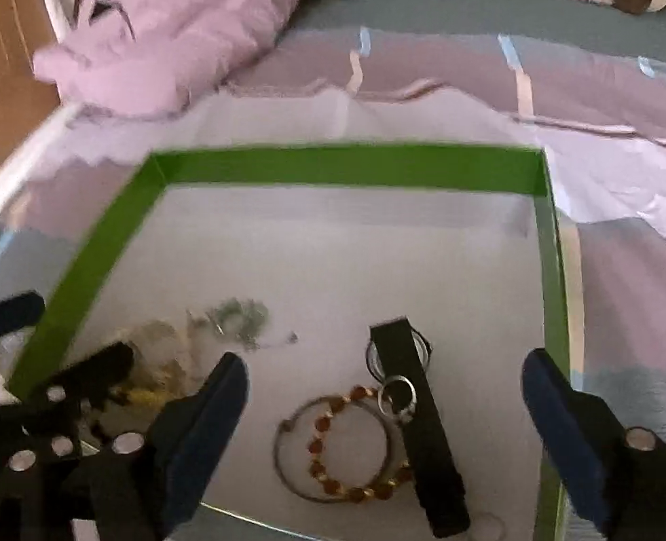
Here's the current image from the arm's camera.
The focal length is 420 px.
Which sits further from the lens, point 415,396 or point 501,318?
point 501,318

Please tell me the depth of point 152,365 as seen from the camera. (Unit: metres) Leave out the unit.
0.240

Tell me the distance from the viewpoint to point 660,311. (Unit: metres) Leave out the unit.
0.190

What's the camera's distance to point 505,260 (metres)? Leave out the unit.
0.248

